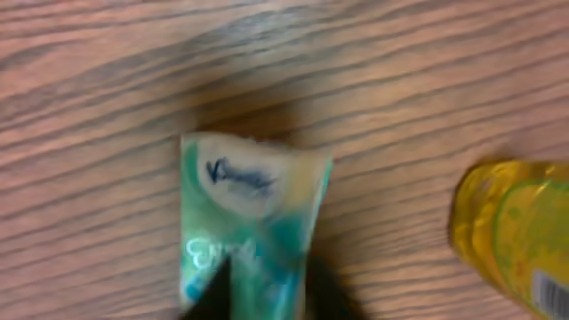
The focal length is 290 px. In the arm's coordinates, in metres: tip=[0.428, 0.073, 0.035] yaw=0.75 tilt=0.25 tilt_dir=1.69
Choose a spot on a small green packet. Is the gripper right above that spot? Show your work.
Small green packet: at (253, 183)
Where the gripper would land: (281, 264)
Gap right in the image ≈ -0.009 m
Gap up in the image ≈ 0.029 m
Image right, in the arm's axes = (cos(yaw), sin(yaw)) = (cos(0.75), sin(0.75)) = (0.732, 0.682)
Image up, in the arm's axes = (-sin(yaw), cos(yaw)) = (-0.682, 0.732)
Move = gap right × image right + gap up × image up = -0.009 × (0.732, 0.682) + 0.029 × (-0.682, 0.732) = (-0.026, 0.015) m
New position = tip + move = (0.428, 0.073) + (-0.026, 0.015) = (0.402, 0.088) m
Distance to move = √((-0.026)² + 0.015²) = 0.030 m
Lined up (within 0.02 m)? 0.030 ≥ 0.02, so no
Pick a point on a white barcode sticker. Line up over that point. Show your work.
White barcode sticker: at (549, 293)
Where the gripper would land: (281, 264)
Gap right in the image ≈ 0.087 m
Gap up in the image ≈ -0.008 m
Image right, in the arm's axes = (cos(yaw), sin(yaw)) = (cos(0.75), sin(0.75)) = (0.732, 0.682)
Image up, in the arm's axes = (-sin(yaw), cos(yaw)) = (-0.682, 0.732)
Move = gap right × image right + gap up × image up = 0.087 × (0.732, 0.682) + (-0.008) × (-0.682, 0.732) = (0.069, 0.053) m
New position = tip + move = (0.428, 0.073) + (0.069, 0.053) = (0.497, 0.126) m
Distance to move = √(0.069² + 0.053²) = 0.087 m
Already lined up (within 0.02 m)? 0.087 ≥ 0.02, so no
